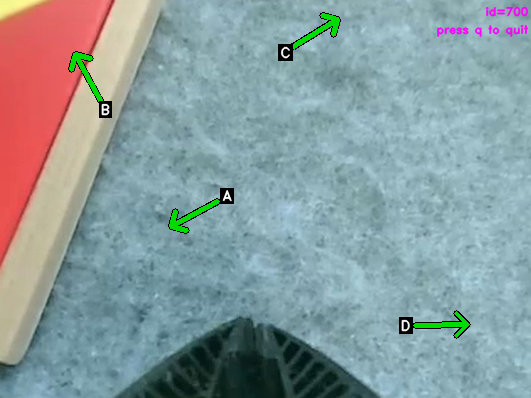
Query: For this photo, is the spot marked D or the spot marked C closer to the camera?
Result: spot marked D
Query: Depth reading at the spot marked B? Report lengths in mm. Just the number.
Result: 159
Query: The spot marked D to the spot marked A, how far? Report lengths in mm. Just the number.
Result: 82
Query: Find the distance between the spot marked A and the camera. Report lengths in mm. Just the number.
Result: 154
